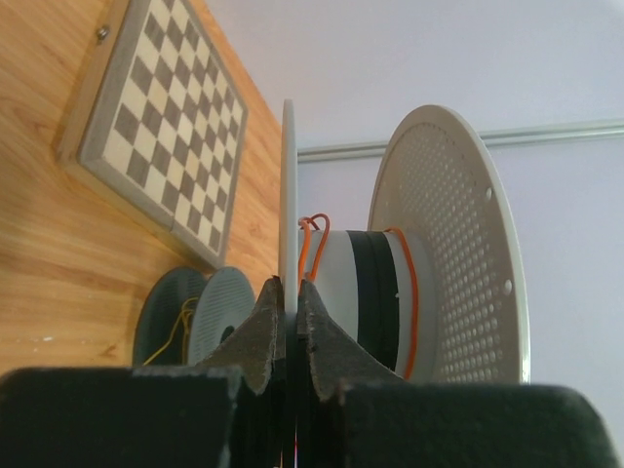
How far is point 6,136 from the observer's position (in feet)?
0.982

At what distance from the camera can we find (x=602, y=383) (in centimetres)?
79.2

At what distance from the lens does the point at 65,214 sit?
1.148ft

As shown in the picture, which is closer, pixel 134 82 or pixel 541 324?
pixel 134 82

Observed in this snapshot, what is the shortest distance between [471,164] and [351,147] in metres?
0.892

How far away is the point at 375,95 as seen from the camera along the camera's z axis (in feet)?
2.737

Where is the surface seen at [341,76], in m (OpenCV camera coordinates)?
(0.054, -0.290, 0.782)

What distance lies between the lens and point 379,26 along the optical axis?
66.4 centimetres

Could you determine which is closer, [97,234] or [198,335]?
[97,234]

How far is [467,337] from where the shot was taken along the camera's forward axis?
14.3cm

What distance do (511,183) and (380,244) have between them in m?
0.847

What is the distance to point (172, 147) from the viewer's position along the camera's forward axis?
1.544ft

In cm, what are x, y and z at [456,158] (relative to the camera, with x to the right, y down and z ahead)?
(5.4, -2.8, 15.9)

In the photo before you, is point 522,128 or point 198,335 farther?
point 522,128

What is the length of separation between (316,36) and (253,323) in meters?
0.675

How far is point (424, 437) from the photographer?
0.105ft

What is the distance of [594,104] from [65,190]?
94.8 cm

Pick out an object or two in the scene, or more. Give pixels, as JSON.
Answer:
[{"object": "pale yellow cable", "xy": [161, 349]}, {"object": "orange-red cable", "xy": [303, 252]}]
